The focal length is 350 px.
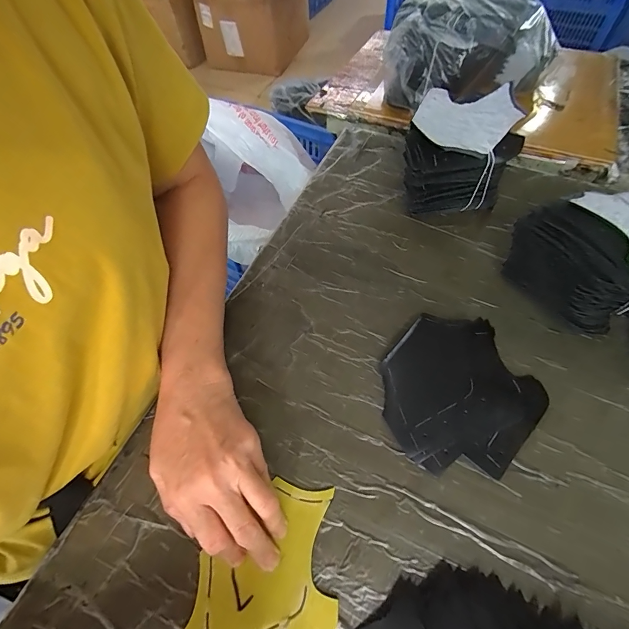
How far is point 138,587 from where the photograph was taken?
0.872 ft

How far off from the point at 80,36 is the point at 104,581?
354 millimetres

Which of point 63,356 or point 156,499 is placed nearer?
point 63,356

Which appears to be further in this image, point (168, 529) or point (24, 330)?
point (168, 529)

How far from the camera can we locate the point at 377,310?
386 millimetres

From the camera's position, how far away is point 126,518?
0.287 m

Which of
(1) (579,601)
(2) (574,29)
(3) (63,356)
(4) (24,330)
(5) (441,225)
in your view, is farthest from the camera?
(2) (574,29)

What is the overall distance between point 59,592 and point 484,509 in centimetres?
33.4

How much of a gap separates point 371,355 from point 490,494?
154 millimetres

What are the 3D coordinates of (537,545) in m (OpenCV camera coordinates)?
(0.175, 0.182, 0.278)

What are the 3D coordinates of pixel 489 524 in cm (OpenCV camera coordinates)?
(14.2, 17.0, 28.6)

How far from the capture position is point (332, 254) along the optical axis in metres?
0.426

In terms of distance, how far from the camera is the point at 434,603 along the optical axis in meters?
0.255

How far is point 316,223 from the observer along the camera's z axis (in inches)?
17.55

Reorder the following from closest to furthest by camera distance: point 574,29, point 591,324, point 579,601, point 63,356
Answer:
1. point 63,356
2. point 579,601
3. point 591,324
4. point 574,29

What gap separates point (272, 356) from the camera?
1.178 ft

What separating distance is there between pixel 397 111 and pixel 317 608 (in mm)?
641

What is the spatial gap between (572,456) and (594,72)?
725mm

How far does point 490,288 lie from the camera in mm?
396

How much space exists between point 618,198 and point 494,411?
0.229m

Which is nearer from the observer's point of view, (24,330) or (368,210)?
(24,330)

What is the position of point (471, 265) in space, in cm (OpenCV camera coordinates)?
(18.3, -5.7, 41.3)

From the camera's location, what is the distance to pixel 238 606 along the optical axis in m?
0.258
